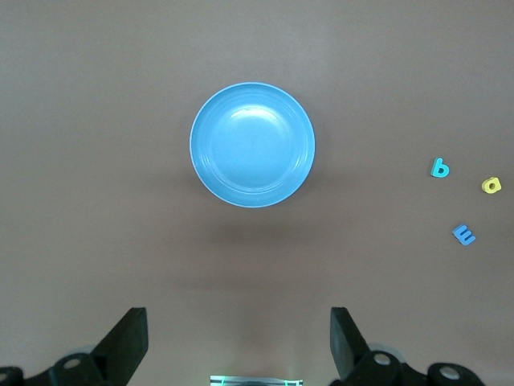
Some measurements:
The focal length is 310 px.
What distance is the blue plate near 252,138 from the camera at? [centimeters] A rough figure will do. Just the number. 51
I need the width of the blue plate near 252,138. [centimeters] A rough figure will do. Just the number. 20
